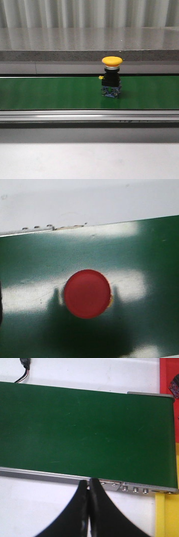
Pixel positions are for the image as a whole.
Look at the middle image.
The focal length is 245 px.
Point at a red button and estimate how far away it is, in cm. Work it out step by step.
Position in the image: (87, 293)
Edges: (87, 269), (87, 318)
Apparent span = 318 - 269 = 49 px
Physical span ≈ 3.6 cm
Distance from the camera = focal length · physical span / apparent span = 245 · 3.6 / 49 = 18.0 cm
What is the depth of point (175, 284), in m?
0.268
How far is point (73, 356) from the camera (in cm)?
25.2
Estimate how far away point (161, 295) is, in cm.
26.6
